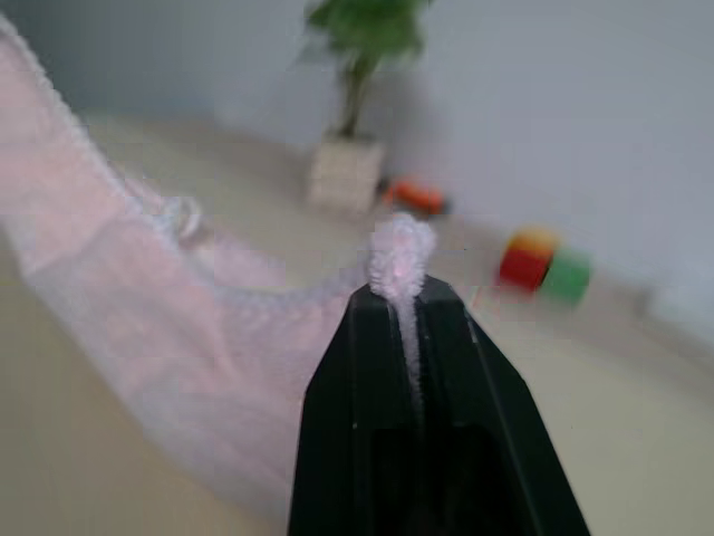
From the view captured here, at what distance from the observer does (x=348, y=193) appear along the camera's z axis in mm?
557

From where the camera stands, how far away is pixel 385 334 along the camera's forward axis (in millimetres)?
71

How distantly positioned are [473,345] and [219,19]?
35.90 inches

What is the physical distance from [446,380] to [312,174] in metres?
0.502

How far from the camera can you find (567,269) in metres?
0.441

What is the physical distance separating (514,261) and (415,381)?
40.9 centimetres

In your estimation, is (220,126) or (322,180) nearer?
(322,180)

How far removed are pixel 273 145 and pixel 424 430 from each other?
2.638ft

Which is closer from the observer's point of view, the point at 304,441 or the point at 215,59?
the point at 304,441

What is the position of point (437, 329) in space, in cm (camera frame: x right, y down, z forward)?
(1.4, 1.0, 7.1)

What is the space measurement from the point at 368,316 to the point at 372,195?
501 mm

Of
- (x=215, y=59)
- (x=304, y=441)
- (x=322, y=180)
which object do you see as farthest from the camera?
(x=215, y=59)

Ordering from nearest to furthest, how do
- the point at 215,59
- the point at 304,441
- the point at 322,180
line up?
the point at 304,441 < the point at 322,180 < the point at 215,59

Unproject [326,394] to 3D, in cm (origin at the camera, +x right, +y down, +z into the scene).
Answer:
(-0.4, 1.9, 6.5)

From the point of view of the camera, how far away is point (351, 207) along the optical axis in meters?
0.565

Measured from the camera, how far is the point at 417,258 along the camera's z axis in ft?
0.284

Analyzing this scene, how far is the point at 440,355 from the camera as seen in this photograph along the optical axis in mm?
67

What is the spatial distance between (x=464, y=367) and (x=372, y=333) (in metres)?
0.015

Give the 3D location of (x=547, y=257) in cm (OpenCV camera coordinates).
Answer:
(20.0, -1.0, 45.1)

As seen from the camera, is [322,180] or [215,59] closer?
[322,180]

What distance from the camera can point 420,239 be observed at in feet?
0.302

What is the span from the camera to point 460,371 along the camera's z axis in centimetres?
6.5

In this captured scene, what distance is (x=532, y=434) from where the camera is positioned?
60 millimetres
